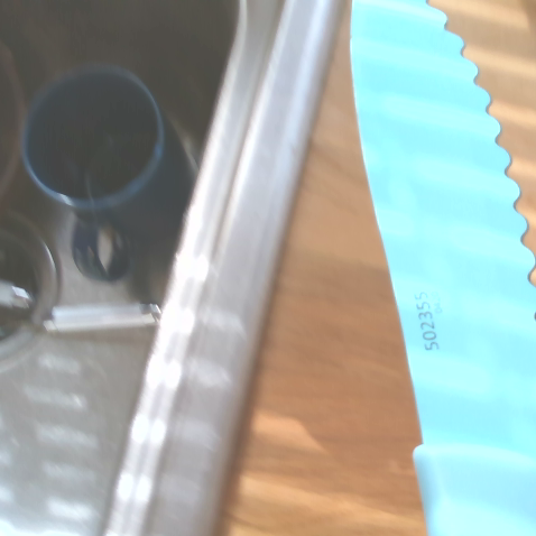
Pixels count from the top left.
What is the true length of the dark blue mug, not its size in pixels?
roughly 12.3 centimeters

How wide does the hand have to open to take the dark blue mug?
roughly 8.6 centimeters

